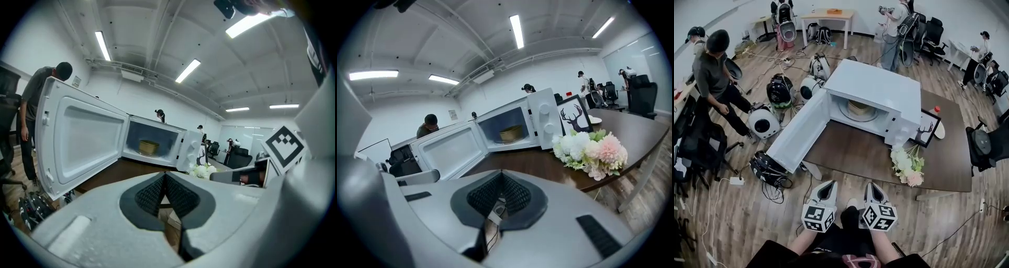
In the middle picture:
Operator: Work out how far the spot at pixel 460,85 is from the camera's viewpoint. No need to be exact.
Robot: 3.3 metres.
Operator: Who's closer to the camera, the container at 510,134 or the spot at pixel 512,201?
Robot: The spot at pixel 512,201.
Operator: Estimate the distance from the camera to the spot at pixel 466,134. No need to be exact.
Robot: 0.4 metres.
